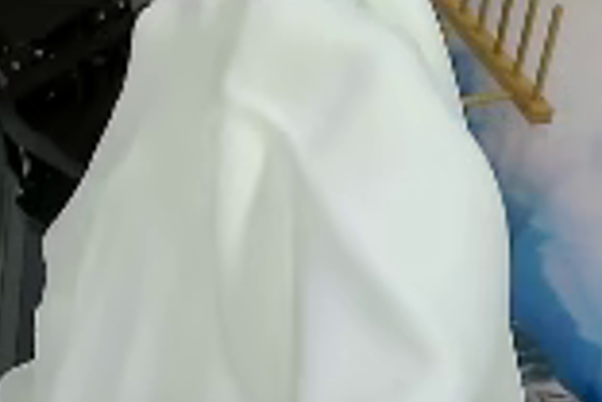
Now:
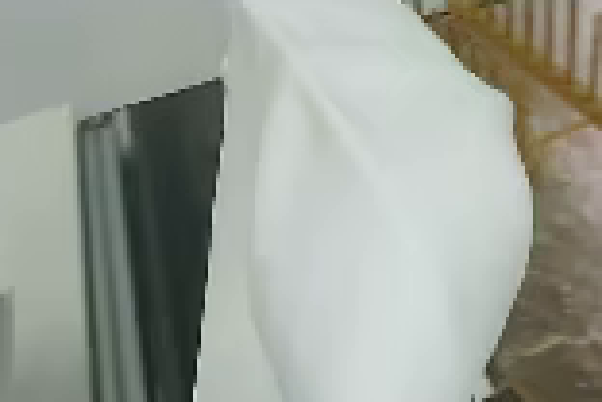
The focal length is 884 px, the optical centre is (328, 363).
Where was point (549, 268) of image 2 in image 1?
hidden
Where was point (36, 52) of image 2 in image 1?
out of view
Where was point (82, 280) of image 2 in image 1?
out of view
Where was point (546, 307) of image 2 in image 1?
hidden
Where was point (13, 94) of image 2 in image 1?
out of view
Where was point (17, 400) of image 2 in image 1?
out of view
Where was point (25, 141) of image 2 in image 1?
out of view
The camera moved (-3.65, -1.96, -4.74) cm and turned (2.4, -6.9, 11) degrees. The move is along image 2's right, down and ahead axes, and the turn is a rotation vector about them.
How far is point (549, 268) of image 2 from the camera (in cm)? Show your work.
In image 1: hidden, so can't triangulate
Depth by eye ≈ 76.7 cm
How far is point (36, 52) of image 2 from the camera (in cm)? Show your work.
In image 1: out of view, so can't triangulate
Depth by eye ≈ 108.4 cm
